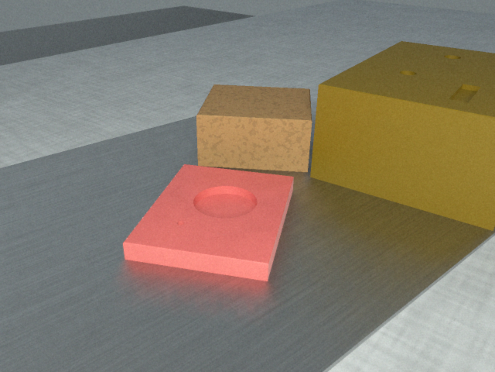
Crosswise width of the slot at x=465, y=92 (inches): 0.5
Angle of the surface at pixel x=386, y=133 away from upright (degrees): 0
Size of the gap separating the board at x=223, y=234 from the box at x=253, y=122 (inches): 0.9
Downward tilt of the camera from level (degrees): 28
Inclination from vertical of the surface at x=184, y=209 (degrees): 90
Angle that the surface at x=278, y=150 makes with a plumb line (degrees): 0
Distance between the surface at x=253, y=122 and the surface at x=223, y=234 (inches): 4.6
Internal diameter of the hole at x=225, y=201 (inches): 1.7
